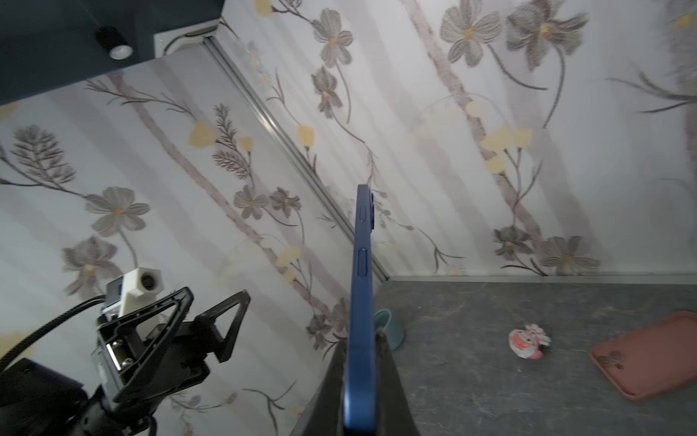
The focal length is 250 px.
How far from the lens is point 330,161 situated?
0.807m

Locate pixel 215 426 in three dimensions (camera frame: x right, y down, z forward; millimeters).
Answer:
(-328, 482, 660)

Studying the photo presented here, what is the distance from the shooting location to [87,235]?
0.581m

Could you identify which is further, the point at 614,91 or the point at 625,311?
the point at 625,311

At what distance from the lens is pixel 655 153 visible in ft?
1.177

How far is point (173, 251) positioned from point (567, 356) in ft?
2.829

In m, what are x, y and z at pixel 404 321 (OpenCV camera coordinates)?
(0.167, 0.282, 0.738)

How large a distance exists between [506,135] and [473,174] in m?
0.105

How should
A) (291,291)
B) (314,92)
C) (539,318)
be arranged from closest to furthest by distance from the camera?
1. (539,318)
2. (314,92)
3. (291,291)

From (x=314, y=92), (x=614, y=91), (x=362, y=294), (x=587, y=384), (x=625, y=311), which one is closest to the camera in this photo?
(x=362, y=294)

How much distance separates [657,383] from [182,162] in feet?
3.295

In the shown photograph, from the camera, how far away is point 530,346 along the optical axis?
440 millimetres

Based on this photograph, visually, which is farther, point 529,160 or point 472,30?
point 529,160

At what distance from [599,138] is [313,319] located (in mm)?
819

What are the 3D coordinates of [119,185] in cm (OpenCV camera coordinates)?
(-53.6, -7.3, 62.1)

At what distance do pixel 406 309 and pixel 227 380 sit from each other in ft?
1.704

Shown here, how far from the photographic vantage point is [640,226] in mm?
419

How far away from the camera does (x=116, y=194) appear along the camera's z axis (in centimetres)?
61.7

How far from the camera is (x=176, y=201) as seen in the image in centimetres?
68.1

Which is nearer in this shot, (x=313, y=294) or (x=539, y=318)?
(x=539, y=318)

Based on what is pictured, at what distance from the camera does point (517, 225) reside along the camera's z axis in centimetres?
56.1

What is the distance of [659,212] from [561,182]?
141 mm

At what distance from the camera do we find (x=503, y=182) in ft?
1.731
